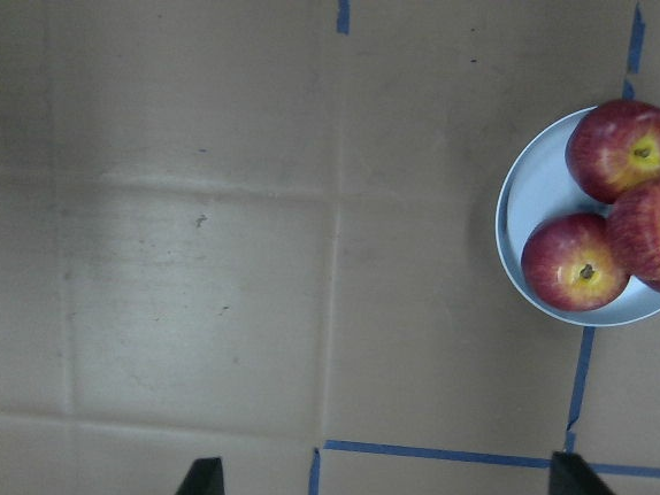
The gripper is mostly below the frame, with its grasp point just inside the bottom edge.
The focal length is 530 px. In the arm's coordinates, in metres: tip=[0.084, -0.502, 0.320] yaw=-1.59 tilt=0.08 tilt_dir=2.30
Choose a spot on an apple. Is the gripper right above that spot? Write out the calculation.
Apple: pixel (629, 142)
Spot straight below the gripper: (380, 286)
Error right in the picture ≈ 0.174 m
Error up in the picture ≈ 0.115 m
Picture right, in the arm's axes = (cos(yaw), sin(yaw)) = (cos(-1.59), sin(-1.59)) = (-0.019, -1.000)
Picture up, in the arm's axes = (-sin(yaw), cos(yaw)) = (1.000, -0.019)
Move = error right × picture right + error up × picture up = 0.174 × (-0.019, -1.000) + 0.115 × (1.000, -0.019) = (0.112, -0.176) m
Target = tip + move = (0.084, -0.502) + (0.112, -0.176) = (0.196, -0.678) m
Length of the move = √(0.112² + (-0.176)²) = 0.209 m
Lined up (within 0.02 m)? 0.209 ≥ 0.02, so no
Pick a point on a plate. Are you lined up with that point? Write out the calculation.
Plate: pixel (539, 192)
Spot straight below the gripper: (380, 286)
Error right in the picture ≈ 0.133 m
Error up in the picture ≈ 0.082 m
Picture right, in the arm's axes = (cos(yaw), sin(yaw)) = (cos(-1.59), sin(-1.59)) = (-0.019, -1.000)
Picture up, in the arm's axes = (-sin(yaw), cos(yaw)) = (1.000, -0.019)
Move = error right × picture right + error up × picture up = 0.133 × (-0.019, -1.000) + 0.082 × (1.000, -0.019) = (0.079, -0.135) m
Target = tip + move = (0.084, -0.502) + (0.079, -0.135) = (0.163, -0.637) m
Length of the move = √(0.079² + (-0.135)²) = 0.156 m
Lined up (within 0.02 m)? 0.156 ≥ 0.02, so no
